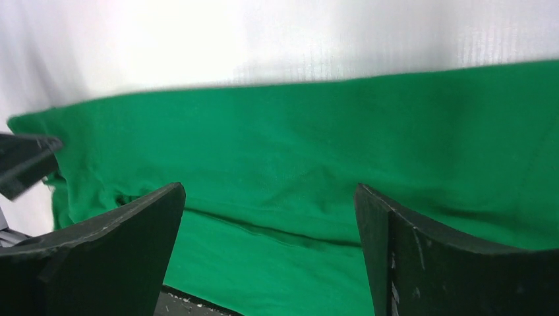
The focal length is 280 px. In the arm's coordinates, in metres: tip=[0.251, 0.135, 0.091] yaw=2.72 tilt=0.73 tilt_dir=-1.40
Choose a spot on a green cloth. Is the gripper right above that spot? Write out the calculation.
Green cloth: pixel (443, 137)
Spot straight below the gripper: (315, 153)
Error right in the image: about 0.083 m
Error up in the image: about 0.021 m
Image right, in the arm's axes = (cos(yaw), sin(yaw)) = (cos(2.72), sin(2.72)) = (-0.912, 0.409)
Image up, in the arm's axes = (-sin(yaw), cos(yaw)) = (-0.409, -0.912)
Move = error right * image right + error up * image up = 0.083 * (-0.912, 0.409) + 0.021 * (-0.409, -0.912) = (-0.084, 0.015) m
Target = tip + move = (0.251, 0.135) + (-0.084, 0.015) = (0.167, 0.150) m
Distance to move = sqrt((-0.084)^2 + 0.015^2) = 0.085 m
Lined up (within 0.02 m)? 0.085 >= 0.02, so no
